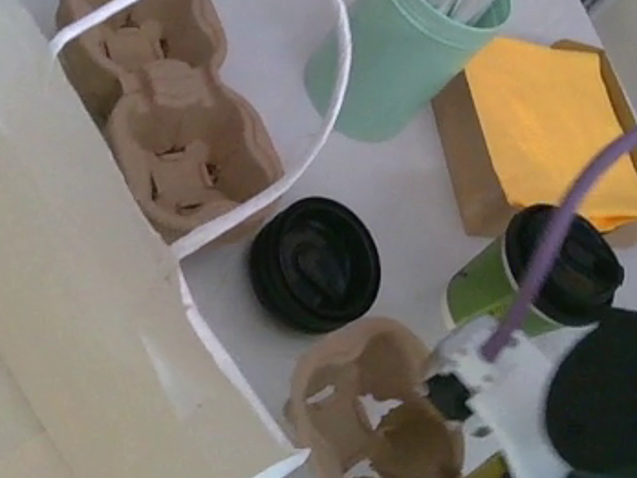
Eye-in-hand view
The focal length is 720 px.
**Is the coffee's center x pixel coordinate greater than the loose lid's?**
yes

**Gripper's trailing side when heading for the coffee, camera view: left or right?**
left

